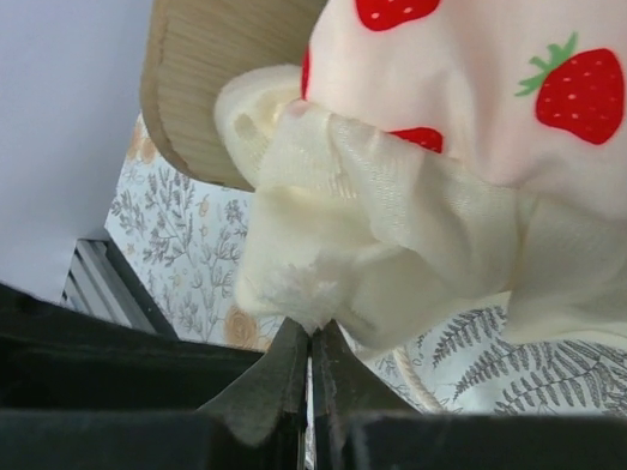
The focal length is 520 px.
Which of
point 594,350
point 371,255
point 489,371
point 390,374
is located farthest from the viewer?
point 390,374

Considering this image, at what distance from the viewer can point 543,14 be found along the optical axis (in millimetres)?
93

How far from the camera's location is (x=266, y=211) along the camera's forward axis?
128 millimetres

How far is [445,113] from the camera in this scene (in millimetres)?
100

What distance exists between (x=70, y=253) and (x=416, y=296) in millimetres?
568

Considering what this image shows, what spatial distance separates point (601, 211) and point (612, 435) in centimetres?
6.5

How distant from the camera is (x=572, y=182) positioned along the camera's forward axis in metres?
0.09

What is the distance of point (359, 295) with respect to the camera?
0.12 metres

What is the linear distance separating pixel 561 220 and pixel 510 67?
0.03m

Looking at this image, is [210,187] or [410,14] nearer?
[410,14]

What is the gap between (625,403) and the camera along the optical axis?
0.19 m

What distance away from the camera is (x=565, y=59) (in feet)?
0.30

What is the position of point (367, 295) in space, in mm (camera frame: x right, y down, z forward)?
(13, 14, 122)

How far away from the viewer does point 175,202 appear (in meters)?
0.45

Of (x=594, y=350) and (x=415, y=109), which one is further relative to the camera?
(x=594, y=350)

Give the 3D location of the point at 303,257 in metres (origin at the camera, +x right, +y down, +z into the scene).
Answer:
(-0.002, 0.005, 0.122)

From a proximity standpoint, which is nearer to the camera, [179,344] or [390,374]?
[179,344]

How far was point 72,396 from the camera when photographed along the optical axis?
0.15m

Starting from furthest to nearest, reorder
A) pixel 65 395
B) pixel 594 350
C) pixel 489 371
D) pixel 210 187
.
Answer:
1. pixel 210 187
2. pixel 489 371
3. pixel 594 350
4. pixel 65 395

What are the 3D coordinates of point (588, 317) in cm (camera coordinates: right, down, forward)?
(5.8, 1.7, 10.8)

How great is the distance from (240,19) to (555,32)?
4.64 inches

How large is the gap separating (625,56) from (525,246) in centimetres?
3.7

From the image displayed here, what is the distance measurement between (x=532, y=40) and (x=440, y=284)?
5.2 centimetres
